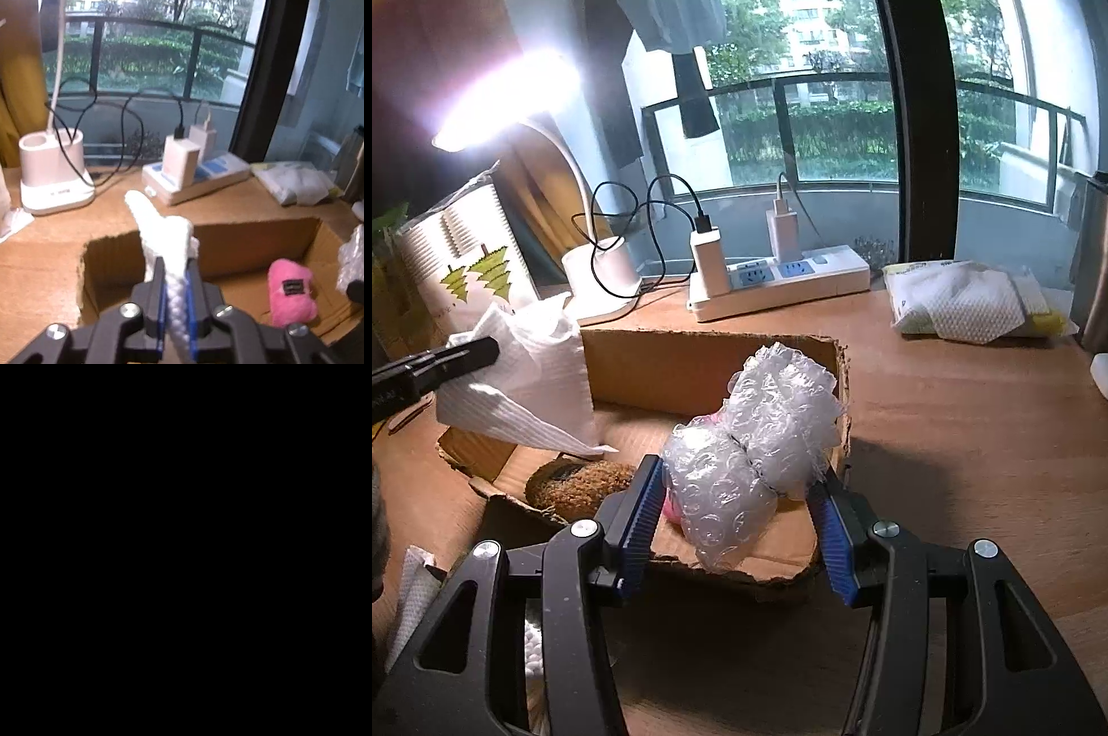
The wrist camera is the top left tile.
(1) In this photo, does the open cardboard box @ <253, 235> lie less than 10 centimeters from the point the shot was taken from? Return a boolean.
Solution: false
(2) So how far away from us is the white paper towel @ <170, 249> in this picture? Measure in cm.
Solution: 11.9 centimeters
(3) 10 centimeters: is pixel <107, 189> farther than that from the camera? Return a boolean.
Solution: true
